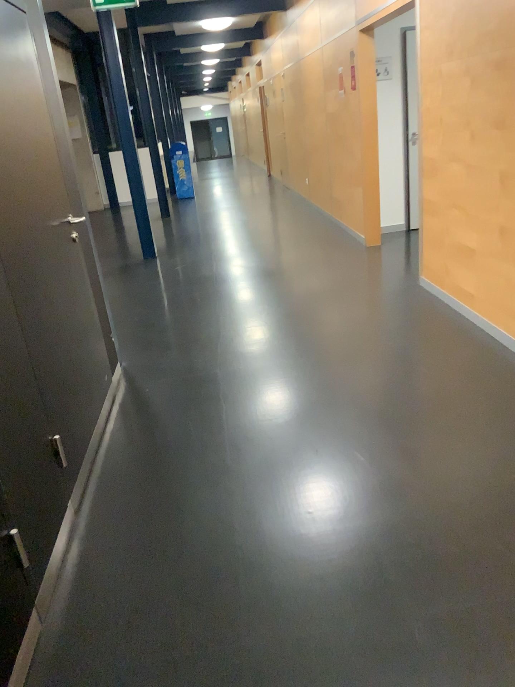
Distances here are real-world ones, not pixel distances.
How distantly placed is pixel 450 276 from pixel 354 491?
2232 mm

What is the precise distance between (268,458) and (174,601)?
0.81 meters

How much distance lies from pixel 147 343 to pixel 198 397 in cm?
98

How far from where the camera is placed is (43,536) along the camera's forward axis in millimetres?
1847

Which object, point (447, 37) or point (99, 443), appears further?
point (447, 37)

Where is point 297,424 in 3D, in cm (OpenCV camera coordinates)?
(20, 42, 272)

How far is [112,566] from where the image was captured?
77.4 inches

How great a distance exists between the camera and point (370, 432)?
102 inches

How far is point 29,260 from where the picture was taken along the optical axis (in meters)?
2.08

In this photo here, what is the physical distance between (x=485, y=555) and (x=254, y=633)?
2.52ft

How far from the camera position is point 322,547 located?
6.34ft

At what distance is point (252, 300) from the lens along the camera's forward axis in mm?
4551

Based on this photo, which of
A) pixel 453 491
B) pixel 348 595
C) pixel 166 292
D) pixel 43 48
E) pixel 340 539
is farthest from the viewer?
pixel 166 292

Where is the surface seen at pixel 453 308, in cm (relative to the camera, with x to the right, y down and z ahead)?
(135, -19, 392)

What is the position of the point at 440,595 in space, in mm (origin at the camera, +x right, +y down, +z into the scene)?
(544, 769, 1690)

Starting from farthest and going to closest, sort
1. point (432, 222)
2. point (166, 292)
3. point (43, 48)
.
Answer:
point (166, 292)
point (432, 222)
point (43, 48)

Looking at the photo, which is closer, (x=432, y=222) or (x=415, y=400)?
(x=415, y=400)

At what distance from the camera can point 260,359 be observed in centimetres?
347

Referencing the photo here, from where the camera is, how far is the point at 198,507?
2213mm

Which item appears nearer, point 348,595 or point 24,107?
point 348,595

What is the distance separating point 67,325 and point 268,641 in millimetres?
1525

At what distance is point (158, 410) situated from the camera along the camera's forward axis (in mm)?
2996

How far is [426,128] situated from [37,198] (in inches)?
110
